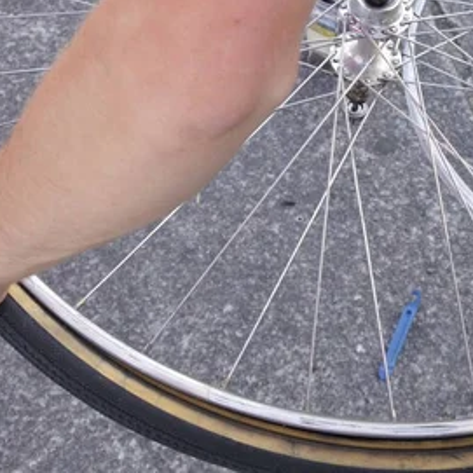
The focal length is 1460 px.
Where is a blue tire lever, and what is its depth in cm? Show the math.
Position in the image: (400, 334)
Endpoints: (381, 379), (419, 290)
Span in pixels = √((419 - 381)² + (379 - 290)²) = 97 px
True span ≈ 8.8 cm
Distance = focal length · true span / span in pixels = 1460 · 8.8 / 97 = 132.5 cm
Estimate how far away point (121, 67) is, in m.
0.815
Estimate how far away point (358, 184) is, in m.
1.399
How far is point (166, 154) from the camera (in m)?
0.823
